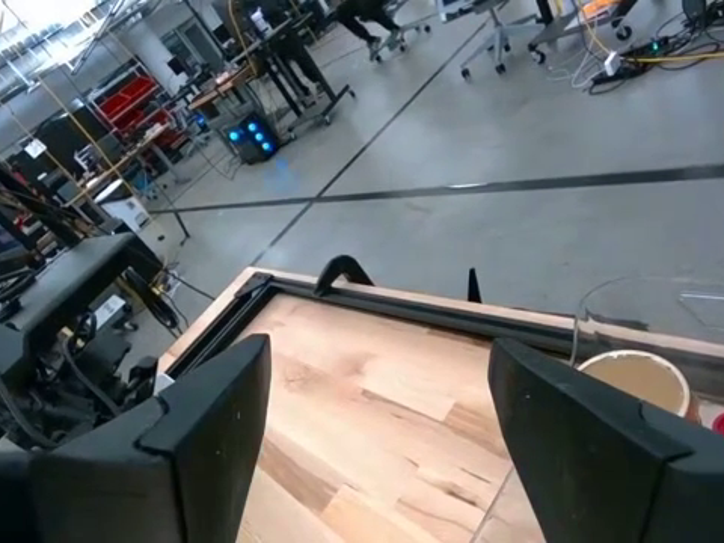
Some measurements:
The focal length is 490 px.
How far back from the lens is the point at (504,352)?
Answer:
0.10 metres
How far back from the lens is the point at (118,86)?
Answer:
4.73 metres
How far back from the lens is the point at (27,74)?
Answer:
4.31 metres
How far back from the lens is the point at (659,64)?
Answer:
2.54 metres
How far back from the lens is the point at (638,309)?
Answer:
0.34 metres
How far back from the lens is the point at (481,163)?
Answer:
2.72 metres
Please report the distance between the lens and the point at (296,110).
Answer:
5.08 metres
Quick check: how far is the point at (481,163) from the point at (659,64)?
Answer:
0.98 metres
